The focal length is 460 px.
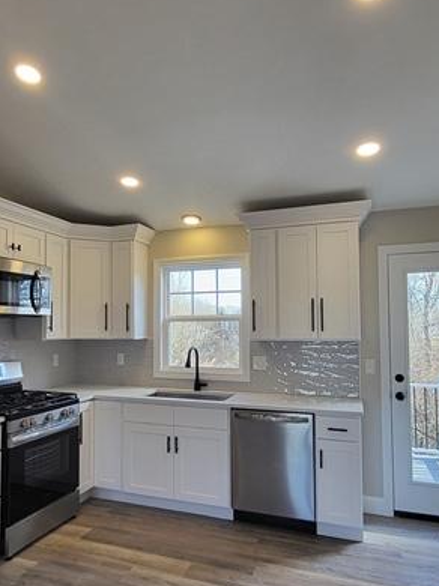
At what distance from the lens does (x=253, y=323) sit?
390 centimetres

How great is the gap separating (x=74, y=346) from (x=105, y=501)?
1.57 metres

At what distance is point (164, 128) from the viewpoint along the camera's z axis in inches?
119

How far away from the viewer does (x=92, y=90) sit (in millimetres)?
2685

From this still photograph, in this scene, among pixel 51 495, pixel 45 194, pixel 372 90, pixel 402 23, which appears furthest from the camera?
pixel 45 194

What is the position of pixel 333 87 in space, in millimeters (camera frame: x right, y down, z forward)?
(592, -1107, 2633)

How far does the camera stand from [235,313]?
14.1ft

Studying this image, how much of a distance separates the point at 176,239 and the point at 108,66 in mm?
2119

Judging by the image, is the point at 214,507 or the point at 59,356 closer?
the point at 214,507

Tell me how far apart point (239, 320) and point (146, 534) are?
1.98 meters

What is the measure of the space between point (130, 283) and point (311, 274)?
162 centimetres

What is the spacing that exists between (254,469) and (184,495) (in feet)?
2.06

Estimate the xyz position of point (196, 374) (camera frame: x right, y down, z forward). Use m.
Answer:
(-0.25, 0.78, 4.23)

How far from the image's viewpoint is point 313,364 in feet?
13.2

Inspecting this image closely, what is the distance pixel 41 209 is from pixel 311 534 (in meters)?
3.59

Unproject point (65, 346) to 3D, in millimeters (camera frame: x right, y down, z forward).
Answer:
(-1585, 553, 4431)

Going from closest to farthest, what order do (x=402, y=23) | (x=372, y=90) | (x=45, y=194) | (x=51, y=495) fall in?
(x=402, y=23) → (x=372, y=90) → (x=51, y=495) → (x=45, y=194)

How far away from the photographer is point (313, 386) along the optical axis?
13.2 ft

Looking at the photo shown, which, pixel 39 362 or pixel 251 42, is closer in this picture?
pixel 251 42

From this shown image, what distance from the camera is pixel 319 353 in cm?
402

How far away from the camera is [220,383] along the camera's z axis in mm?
4241

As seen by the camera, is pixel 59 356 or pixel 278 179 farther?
pixel 59 356

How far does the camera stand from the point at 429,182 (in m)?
3.56
